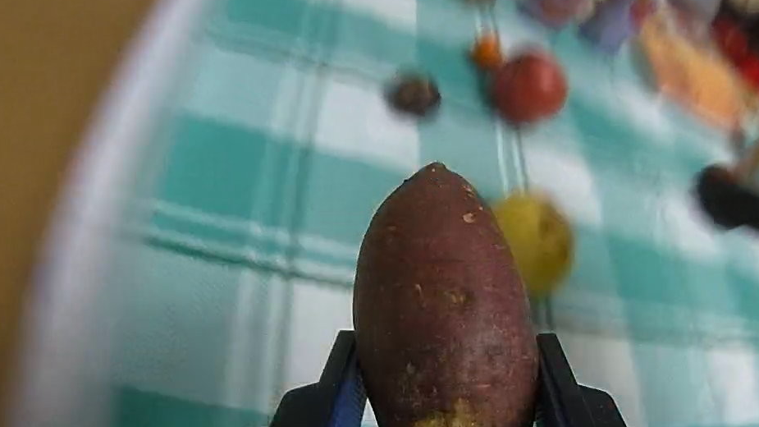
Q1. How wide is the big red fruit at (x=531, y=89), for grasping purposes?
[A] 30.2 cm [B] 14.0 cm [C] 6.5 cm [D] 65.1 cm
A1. [C] 6.5 cm

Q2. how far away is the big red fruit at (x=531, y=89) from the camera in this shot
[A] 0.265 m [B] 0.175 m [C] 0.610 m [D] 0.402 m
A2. [D] 0.402 m

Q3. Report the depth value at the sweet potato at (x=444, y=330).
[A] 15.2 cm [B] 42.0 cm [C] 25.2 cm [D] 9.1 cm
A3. [D] 9.1 cm

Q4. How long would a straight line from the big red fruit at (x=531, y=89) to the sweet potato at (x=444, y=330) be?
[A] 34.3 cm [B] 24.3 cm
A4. [A] 34.3 cm

